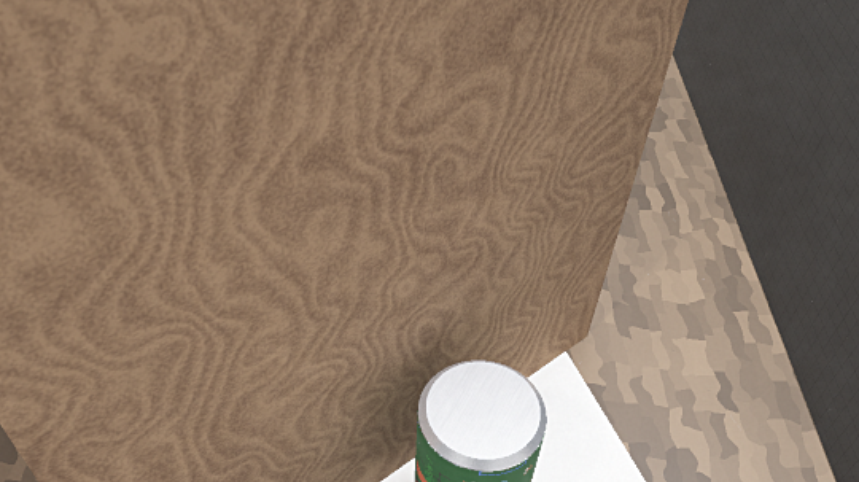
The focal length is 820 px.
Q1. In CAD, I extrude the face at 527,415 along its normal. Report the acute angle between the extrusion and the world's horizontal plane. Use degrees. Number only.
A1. 90

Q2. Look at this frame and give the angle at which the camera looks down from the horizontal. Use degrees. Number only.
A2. 46

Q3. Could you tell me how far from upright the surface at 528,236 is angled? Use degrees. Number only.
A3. 0

